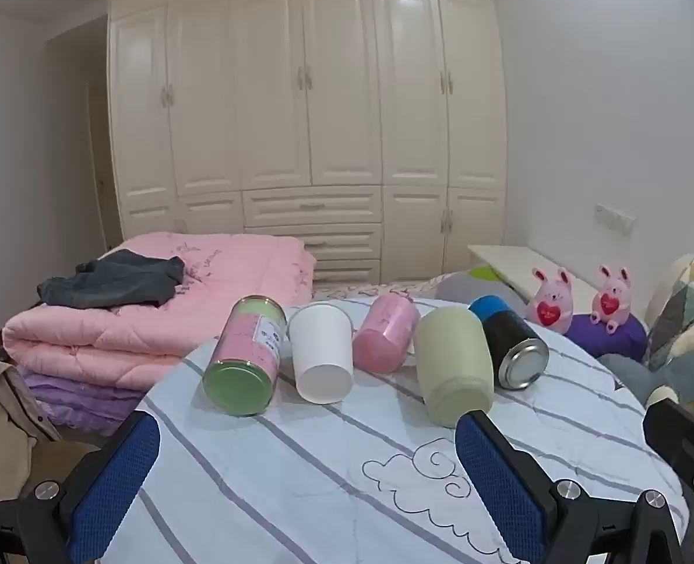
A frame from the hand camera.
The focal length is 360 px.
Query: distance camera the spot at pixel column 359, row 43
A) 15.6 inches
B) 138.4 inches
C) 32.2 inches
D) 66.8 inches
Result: D
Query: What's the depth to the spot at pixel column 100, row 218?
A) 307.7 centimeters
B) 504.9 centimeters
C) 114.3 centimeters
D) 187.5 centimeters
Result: A
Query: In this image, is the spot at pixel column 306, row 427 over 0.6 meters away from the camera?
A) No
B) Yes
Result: A
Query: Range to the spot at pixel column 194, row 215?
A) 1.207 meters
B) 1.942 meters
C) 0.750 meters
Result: B
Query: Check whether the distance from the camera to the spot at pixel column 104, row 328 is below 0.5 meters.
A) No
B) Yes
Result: A
